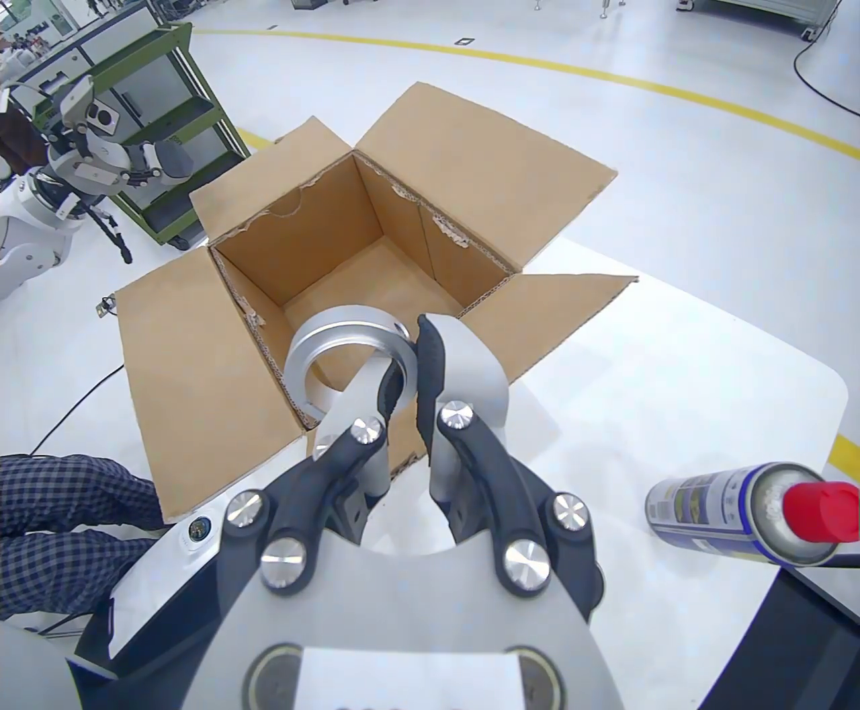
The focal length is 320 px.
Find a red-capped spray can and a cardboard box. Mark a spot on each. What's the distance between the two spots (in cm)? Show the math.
Red-capped spray can: at (682, 509), depth ~ 26.0 cm
Cardboard box: at (431, 218), depth ~ 35.2 cm
Difference in the image plane ~ 35.3 cm
Depth difference = 35.2 - 26.0 = 9.2 cm
Straight-line distance = sqrt(difference in the image plane**2 + depth difference**2) = sqrt(35.3**2 + 9.2**2) = 36.5 cm
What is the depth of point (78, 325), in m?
1.50
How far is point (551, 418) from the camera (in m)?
0.38
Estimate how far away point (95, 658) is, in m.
0.54
